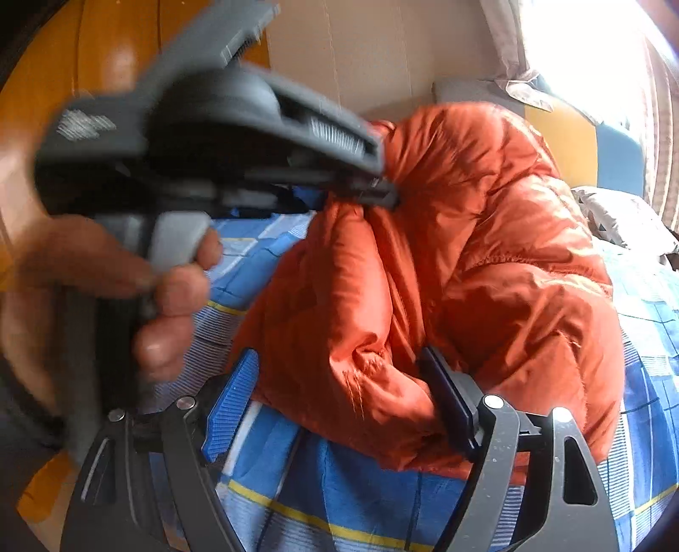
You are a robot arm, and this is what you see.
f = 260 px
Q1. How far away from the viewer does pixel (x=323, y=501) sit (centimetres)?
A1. 12.2 centimetres.

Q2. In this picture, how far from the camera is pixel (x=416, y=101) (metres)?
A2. 1.002 metres.

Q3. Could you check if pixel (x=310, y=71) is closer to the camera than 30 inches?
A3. No.

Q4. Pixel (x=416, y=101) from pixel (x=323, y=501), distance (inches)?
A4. 55.0 inches.

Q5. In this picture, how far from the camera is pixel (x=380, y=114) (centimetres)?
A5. 112.0 centimetres.

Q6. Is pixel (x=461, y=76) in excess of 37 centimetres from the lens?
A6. Yes.

